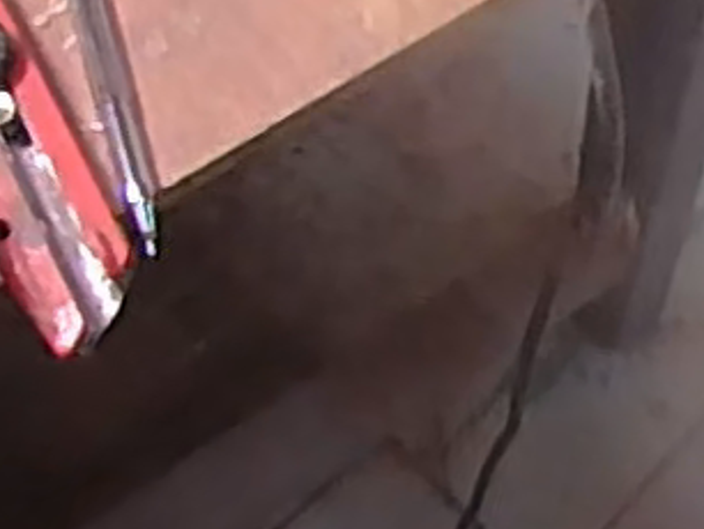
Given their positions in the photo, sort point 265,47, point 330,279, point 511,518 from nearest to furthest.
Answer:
point 265,47 → point 511,518 → point 330,279

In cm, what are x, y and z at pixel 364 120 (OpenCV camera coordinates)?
(1.1, -12.2, 115.6)

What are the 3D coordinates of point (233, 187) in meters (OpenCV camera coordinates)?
(-0.093, -0.061, 1.081)

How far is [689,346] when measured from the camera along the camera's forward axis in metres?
1.06

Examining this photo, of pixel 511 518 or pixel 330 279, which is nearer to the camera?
pixel 511 518

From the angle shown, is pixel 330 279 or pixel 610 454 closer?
pixel 610 454

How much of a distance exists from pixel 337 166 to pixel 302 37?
0.78 m

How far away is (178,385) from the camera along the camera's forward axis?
46.20 inches

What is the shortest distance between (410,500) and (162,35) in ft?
2.34

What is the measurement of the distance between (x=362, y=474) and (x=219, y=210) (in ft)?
0.77

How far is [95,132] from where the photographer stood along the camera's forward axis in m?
0.37

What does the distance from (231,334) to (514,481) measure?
0.30 m

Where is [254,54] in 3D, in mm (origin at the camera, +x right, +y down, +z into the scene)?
(-28, -59, 383)

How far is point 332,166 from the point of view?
1.17m

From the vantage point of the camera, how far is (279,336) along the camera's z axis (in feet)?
4.08

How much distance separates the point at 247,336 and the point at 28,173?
2.798ft

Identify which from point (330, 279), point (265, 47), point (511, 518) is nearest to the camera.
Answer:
point (265, 47)

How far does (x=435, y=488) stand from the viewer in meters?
1.07

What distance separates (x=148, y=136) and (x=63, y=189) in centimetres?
2.7

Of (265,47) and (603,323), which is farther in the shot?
(603,323)

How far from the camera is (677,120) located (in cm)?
72.3

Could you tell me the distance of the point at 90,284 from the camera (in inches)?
13.91

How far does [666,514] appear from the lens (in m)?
1.02
